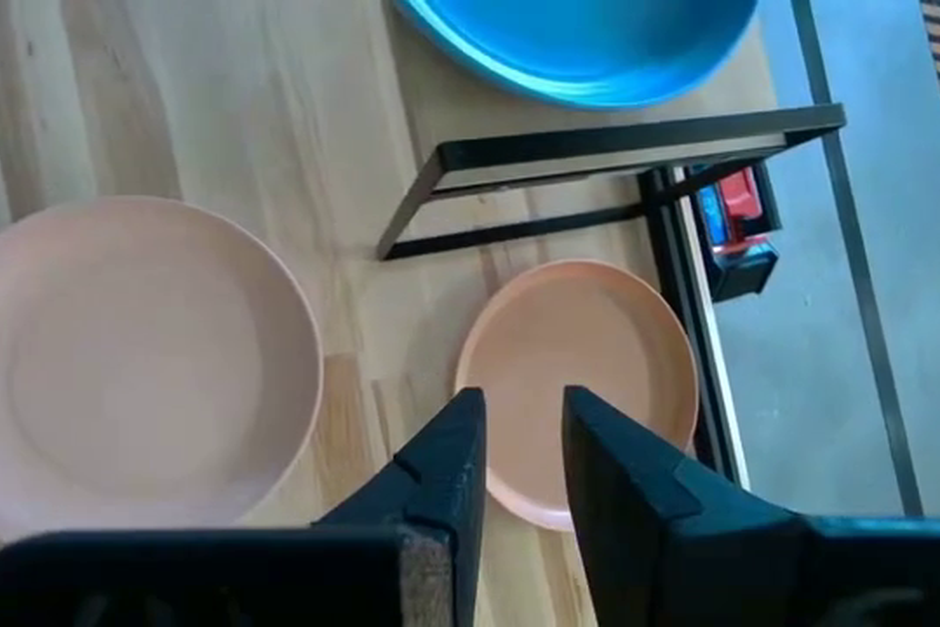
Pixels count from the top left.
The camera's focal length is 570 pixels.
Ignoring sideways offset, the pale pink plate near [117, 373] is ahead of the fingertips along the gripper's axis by 19.3 cm.
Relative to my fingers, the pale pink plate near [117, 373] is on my left.
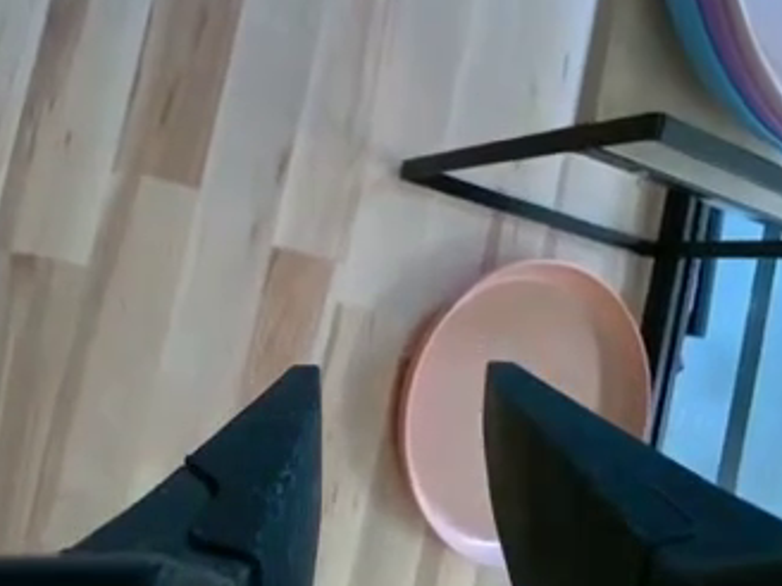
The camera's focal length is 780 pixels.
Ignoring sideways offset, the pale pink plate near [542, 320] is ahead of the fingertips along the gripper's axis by 35.0 cm.
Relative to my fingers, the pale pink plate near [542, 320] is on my right.
